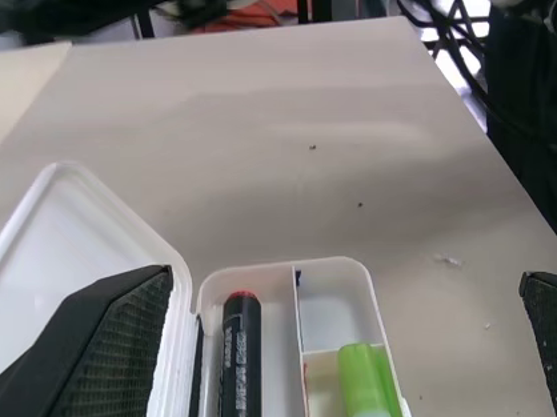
> Camera-to-spot at (343, 215) range? (Unit: cm)
Approx. 31.7 centimeters
> Please report the distance between the lens and the spot at (479, 273). (Unit: cm)
Approx. 26.4 centimeters
> Give me the range from the camera to the spot at (283, 125). (Unit: cm)
Approx. 42.0 centimeters
> For this image, determine the depth of the spot at (249, 380). (Unit: cm)
Approx. 20.9 centimeters
> For this photo, is the spot at (51, 11) or the spot at (163, 252) closer to the camera?
The spot at (51, 11)
> What's the camera's distance to the spot at (343, 297)? (Unit: cm)
Approx. 25.7 centimeters
